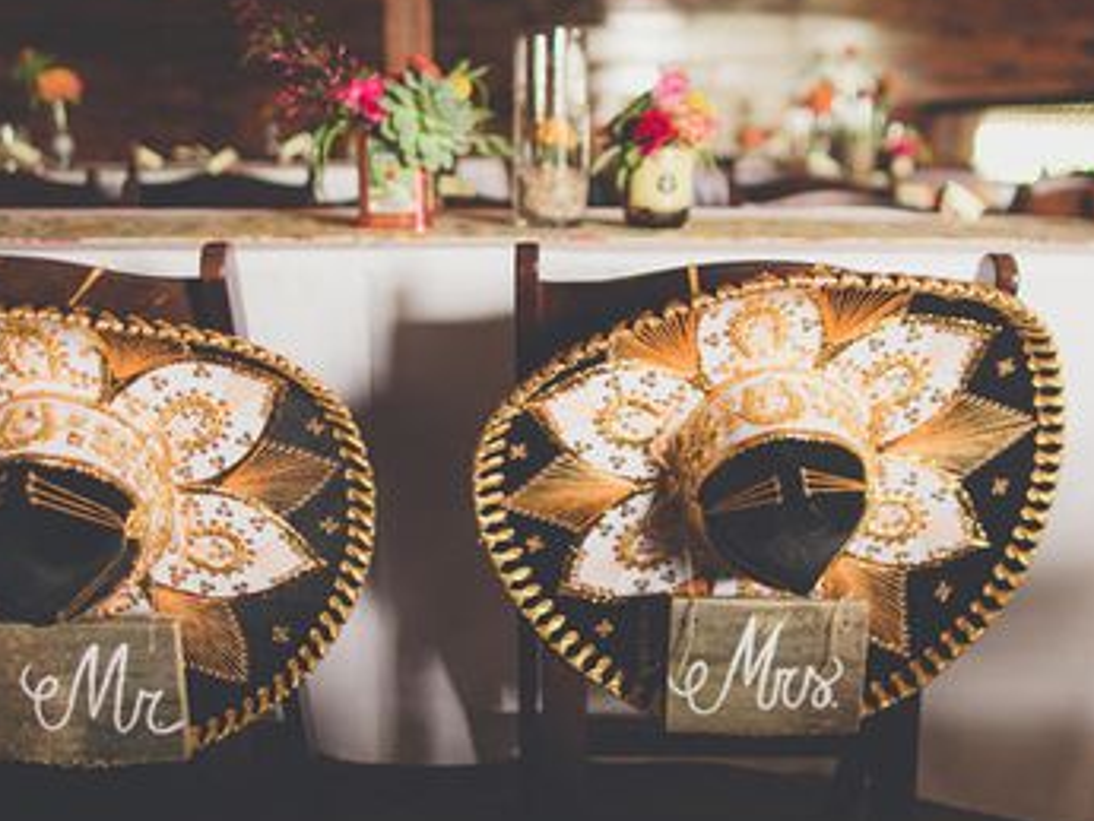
Question: how far away is the flower arrangement located at (369, 93) from the camera in this shot
Give it in m.
Answer: The flower arrangement located at (369, 93) is at a depth of 1.69m.

Question: Of the tall glass tumbler located at (550, 128) and the surface at (401, 372), which lies nearer to the camera?
Answer: In the comparison between the tall glass tumbler located at (550, 128) and the surface at (401, 372), the closer to the camera is the surface at (401, 372).

Question: Guess how far the surface at (131, 299) is from the lens. Give it in m.
Answer: The surface at (131, 299) appears at a camera distance of 1.14m.

